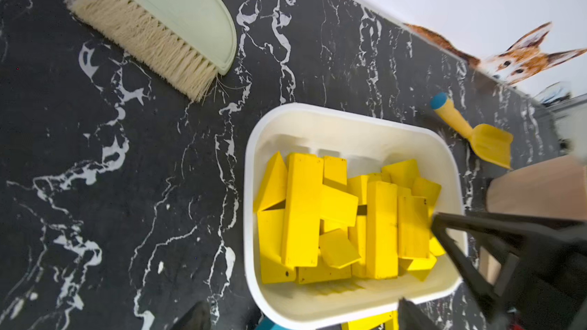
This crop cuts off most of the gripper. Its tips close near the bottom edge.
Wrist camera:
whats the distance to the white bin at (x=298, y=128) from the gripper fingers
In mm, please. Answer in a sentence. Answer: The distance from the fingertips to the white bin at (x=298, y=128) is 158 millimeters.
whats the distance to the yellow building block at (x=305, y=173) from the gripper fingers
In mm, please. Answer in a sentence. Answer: The distance from the fingertips to the yellow building block at (x=305, y=173) is 127 millimeters.
